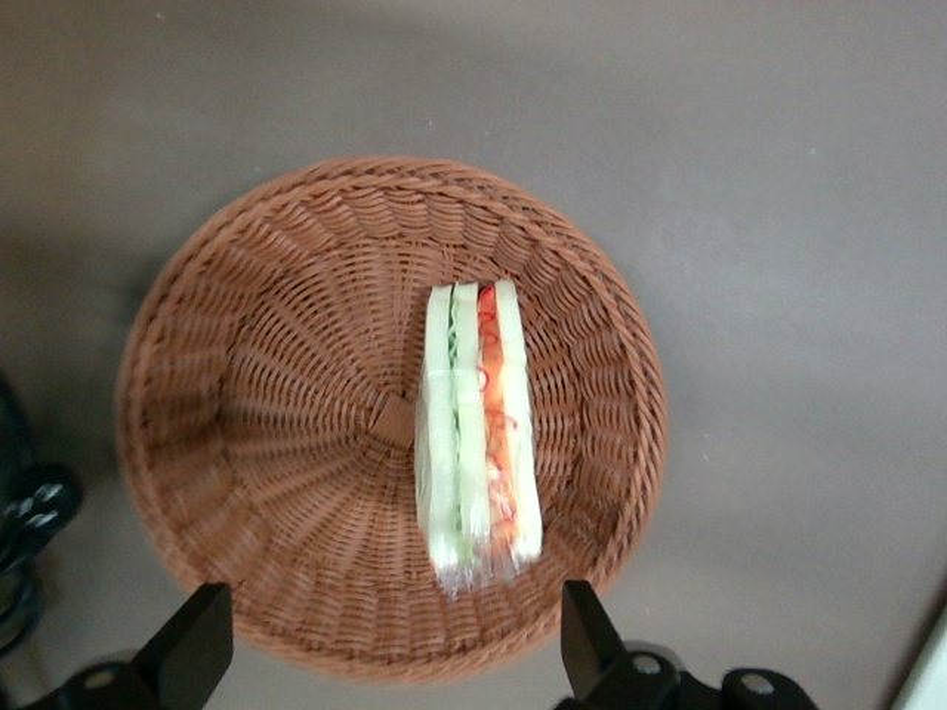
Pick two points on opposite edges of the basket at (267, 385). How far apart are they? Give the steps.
Actual size ≈ 28.6 cm
Edge pixels: (185, 246), (602, 590)
Apparent size = sqrt((602 - 185)^2 + (590 - 246)^2) = 541 px
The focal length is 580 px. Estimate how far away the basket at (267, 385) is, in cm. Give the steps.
Depth = focal length * actual size / apparent size = 580 * 28.6 / 541 = 30.7 cm
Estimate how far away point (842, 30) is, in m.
0.326
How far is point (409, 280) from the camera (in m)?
0.328
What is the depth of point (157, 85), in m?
0.320
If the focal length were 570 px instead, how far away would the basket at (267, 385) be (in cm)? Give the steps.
Depth = focal length * actual size / apparent size = 570 * 28.6 / 541 = 30.1 cm
